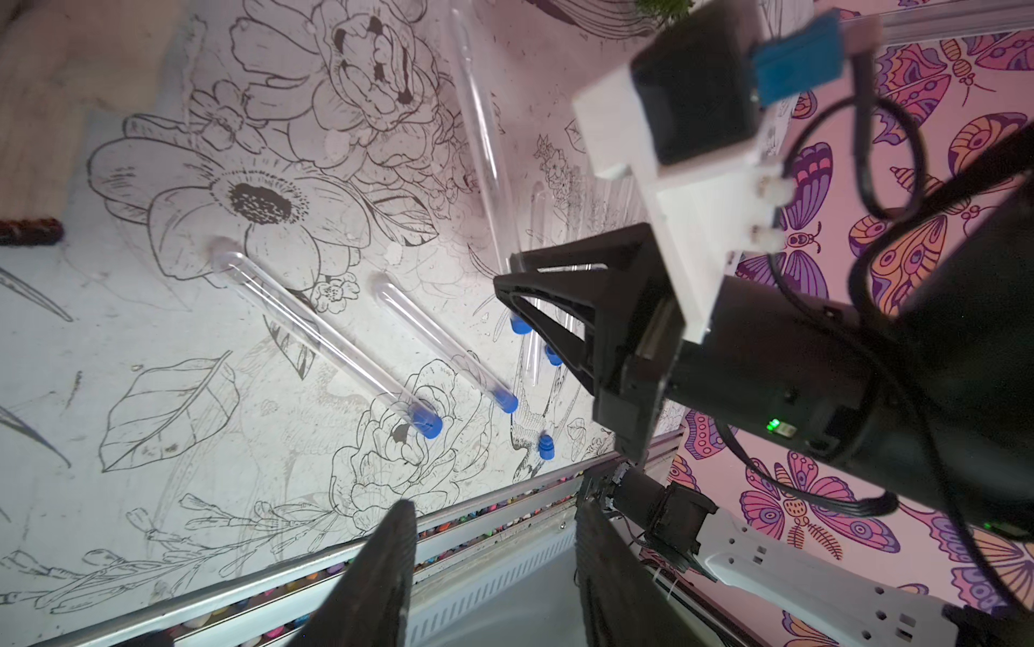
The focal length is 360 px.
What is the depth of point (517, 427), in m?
0.341
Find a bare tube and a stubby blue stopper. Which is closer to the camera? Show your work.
Bare tube: pixel (231, 263), depth ≈ 15.4 cm
Stubby blue stopper: pixel (547, 452), depth ≈ 36.8 cm
Comparison: 15.4 < 36.8
Closer to the camera: bare tube
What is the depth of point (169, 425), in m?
0.156
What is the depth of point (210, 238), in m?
0.148
